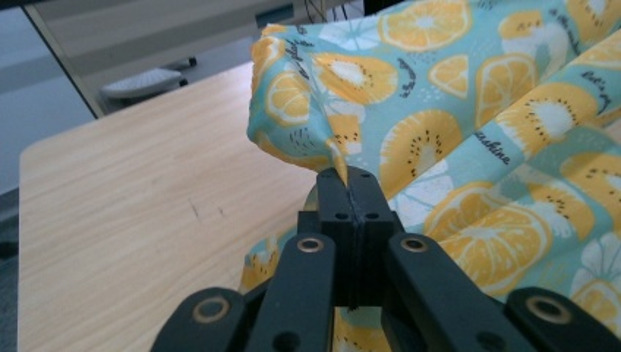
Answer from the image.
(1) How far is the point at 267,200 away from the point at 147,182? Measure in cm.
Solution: 14.2 cm
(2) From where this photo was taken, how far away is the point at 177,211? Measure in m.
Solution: 0.305 m
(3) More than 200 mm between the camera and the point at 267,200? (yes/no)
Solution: Yes
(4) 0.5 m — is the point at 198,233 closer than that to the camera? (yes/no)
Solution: Yes
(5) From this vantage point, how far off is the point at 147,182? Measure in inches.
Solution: 13.5 in
